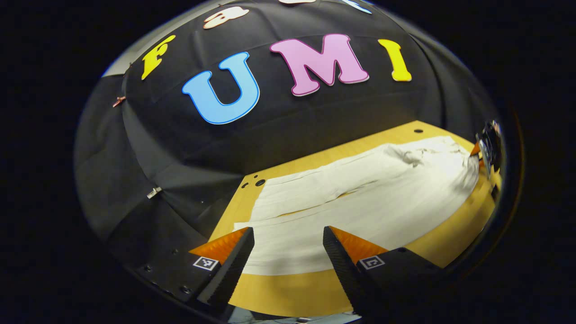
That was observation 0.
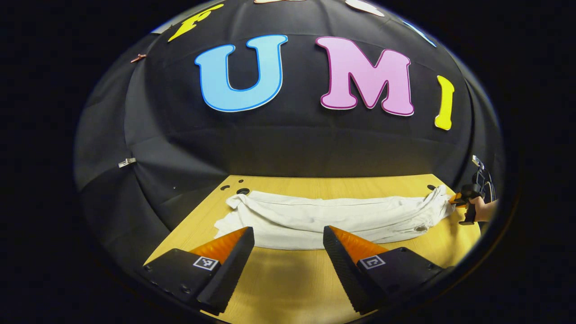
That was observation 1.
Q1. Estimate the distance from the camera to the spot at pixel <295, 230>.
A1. 34.8 cm

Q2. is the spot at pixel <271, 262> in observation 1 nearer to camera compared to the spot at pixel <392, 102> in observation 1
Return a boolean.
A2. true

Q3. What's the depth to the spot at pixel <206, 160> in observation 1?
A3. 61.5 cm

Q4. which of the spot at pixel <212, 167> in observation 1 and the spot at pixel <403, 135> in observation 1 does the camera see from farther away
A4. the spot at pixel <212, 167> in observation 1

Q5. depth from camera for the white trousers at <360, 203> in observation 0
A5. 33.6 cm

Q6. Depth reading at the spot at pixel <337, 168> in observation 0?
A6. 53.2 cm

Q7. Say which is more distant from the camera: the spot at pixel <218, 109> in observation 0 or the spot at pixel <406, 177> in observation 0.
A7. the spot at pixel <218, 109> in observation 0

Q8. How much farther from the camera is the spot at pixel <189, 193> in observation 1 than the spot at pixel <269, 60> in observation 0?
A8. 23.4 cm

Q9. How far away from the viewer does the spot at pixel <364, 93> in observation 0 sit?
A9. 49.7 cm

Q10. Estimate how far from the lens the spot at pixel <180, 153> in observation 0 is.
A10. 64.4 cm

